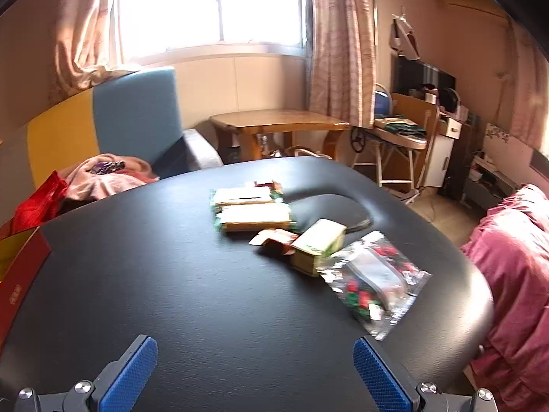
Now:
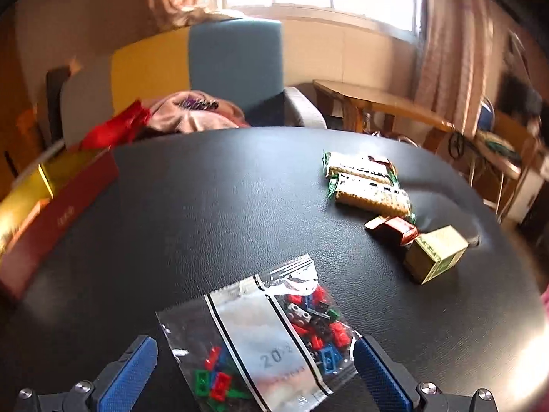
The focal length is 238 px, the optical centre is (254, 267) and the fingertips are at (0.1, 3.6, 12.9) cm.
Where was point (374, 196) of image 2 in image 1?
[255, 217]
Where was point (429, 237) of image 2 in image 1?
[304, 236]
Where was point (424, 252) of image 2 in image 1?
[303, 251]
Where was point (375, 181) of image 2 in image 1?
[257, 203]
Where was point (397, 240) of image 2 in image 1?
[281, 250]
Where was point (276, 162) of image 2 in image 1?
[176, 211]
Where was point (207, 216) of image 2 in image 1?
[127, 272]
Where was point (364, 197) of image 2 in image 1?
[247, 222]
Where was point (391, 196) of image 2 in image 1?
[273, 212]
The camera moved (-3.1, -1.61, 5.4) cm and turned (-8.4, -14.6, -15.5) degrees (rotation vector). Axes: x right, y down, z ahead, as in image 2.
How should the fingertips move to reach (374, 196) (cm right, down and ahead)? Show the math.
In image 1: (255, 217)
Lens distortion: too large to triangulate
Estimated depth ~ 23.3 cm
Right of the camera ~ 13.4 cm
Down from the camera ~ -8.0 cm
From the fingertips = (right, down, depth) - fingertips = (13.4, -8.0, 23.3) - (0.1, 3.6, 12.9) = (13.3, -11.6, 10.4) cm
Would closing now pinch that exact spot? no
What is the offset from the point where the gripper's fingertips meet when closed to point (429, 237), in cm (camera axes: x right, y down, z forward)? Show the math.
In image 1: (304, 236)
Lens distortion: too large to triangulate
Estimated depth ~ 17.3 cm
Right of the camera ~ 16.1 cm
Down from the camera ~ -2.7 cm
From the fingertips = (right, down, depth) - fingertips = (16.1, -2.7, 17.3) - (0.1, 3.6, 12.9) = (16.0, -6.3, 4.4) cm
Would closing now pinch that exact spot? no
